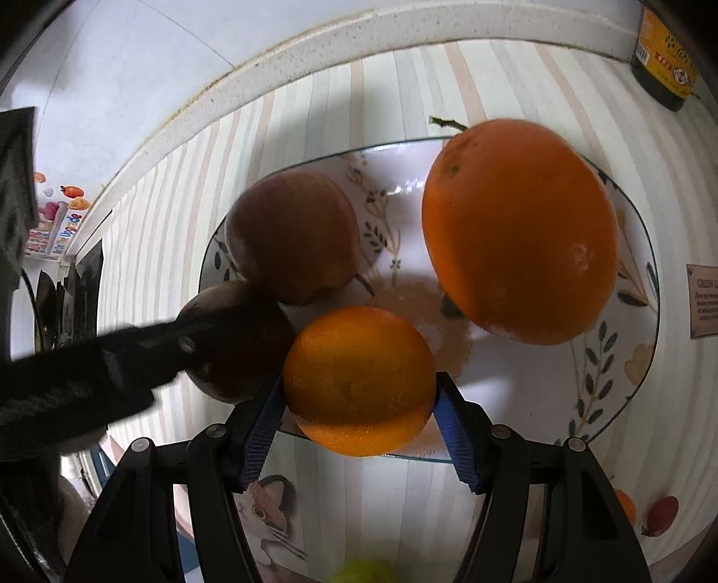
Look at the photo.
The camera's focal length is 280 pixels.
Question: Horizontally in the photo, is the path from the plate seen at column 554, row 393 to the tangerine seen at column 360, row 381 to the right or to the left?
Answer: left

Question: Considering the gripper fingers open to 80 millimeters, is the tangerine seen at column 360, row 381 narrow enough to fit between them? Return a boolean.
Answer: true

